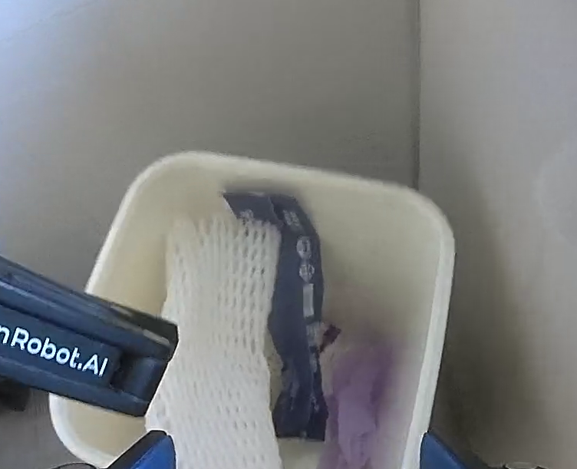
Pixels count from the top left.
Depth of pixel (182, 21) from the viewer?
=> The camera is 36 centimeters from pixel (182, 21).
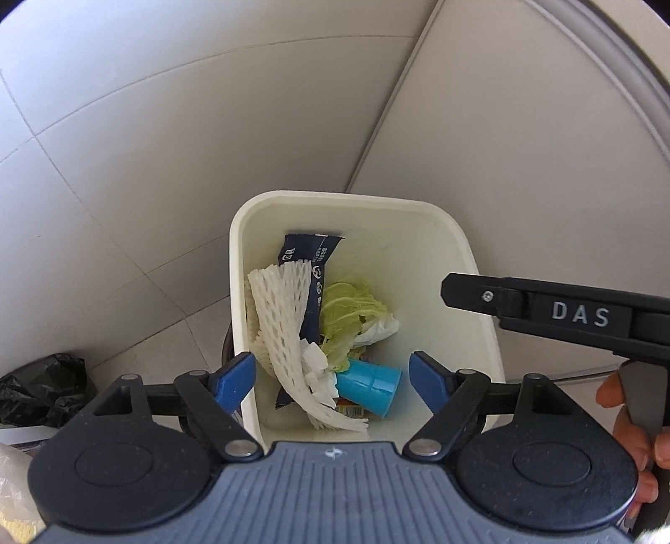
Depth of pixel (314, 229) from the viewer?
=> The camera is 26 centimeters from pixel (314, 229).
